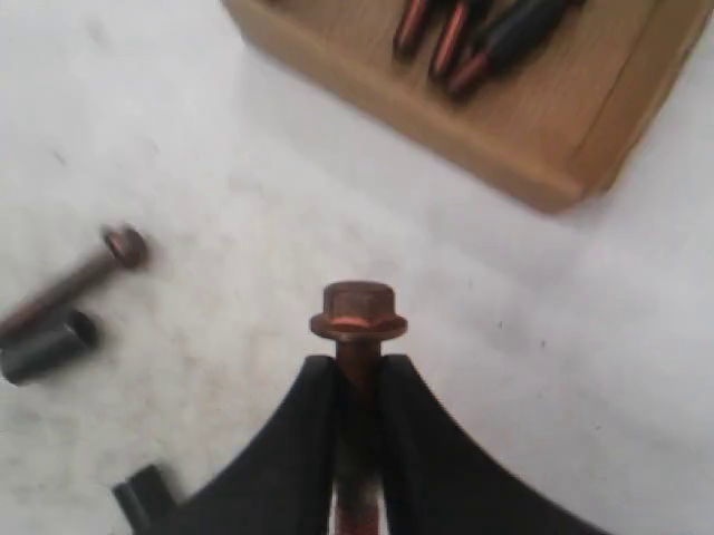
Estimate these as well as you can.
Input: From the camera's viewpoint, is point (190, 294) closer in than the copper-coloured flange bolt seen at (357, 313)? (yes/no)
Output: no
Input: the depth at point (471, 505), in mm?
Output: 65 mm
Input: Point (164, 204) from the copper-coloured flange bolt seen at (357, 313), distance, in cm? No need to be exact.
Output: 11 cm
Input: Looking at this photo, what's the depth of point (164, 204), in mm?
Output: 191 mm
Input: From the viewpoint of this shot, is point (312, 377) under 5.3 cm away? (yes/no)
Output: no
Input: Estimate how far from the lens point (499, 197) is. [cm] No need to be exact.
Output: 19 cm
